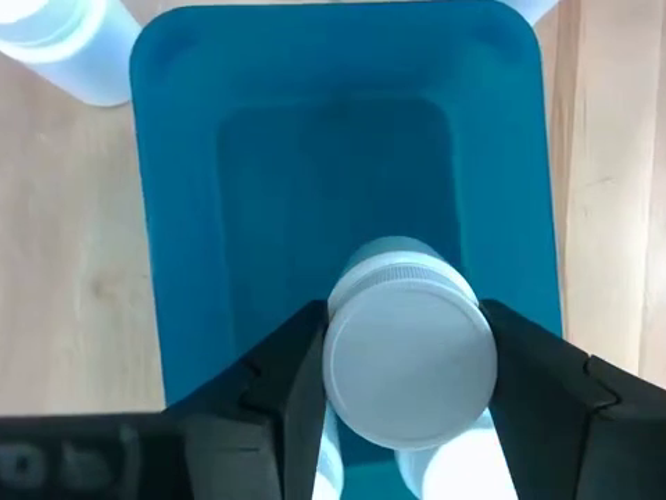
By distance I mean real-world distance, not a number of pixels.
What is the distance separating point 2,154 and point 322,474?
0.595ft

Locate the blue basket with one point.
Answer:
(193, 209)

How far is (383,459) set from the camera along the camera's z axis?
8.04 inches

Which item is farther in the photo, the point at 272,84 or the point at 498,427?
the point at 272,84

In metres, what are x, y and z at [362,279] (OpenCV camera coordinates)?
(0.006, 0.006, 0.093)

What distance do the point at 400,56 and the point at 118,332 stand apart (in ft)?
0.537

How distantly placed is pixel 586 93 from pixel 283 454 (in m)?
0.221

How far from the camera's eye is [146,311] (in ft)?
0.653

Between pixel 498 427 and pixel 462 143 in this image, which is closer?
pixel 498 427

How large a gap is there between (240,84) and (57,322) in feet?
0.412

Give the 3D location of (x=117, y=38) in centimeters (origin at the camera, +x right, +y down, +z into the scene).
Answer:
(-7.5, -7.4, 16.4)

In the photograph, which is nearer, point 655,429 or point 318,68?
point 655,429

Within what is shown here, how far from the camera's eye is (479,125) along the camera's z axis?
0.646 feet

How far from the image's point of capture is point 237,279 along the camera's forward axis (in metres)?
0.202

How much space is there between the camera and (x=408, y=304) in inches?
3.43

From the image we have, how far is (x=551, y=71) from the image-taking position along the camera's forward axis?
208mm

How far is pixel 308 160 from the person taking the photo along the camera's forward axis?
20.3 centimetres

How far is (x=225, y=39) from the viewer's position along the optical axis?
153 millimetres
